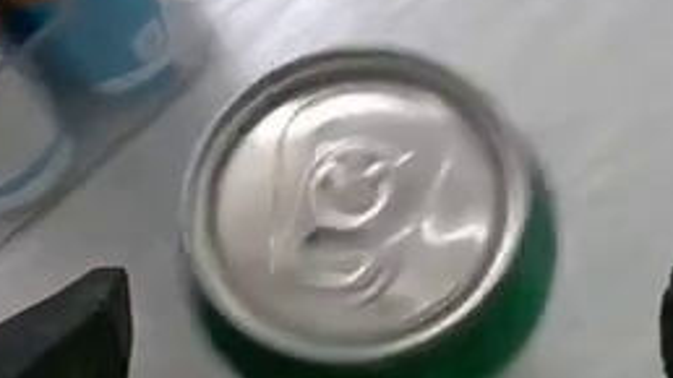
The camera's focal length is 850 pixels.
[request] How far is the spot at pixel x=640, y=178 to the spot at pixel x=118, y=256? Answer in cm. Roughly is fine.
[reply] 17 cm
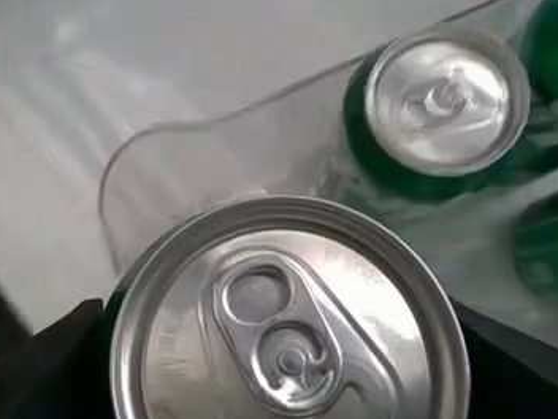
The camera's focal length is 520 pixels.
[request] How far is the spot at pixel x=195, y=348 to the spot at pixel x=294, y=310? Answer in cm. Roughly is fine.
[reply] 2 cm
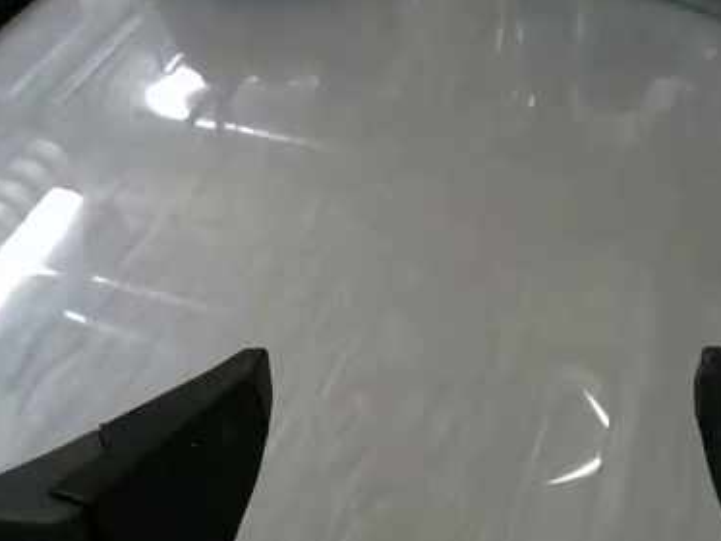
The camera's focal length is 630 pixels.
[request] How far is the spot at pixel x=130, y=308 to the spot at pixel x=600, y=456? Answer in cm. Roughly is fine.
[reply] 24 cm
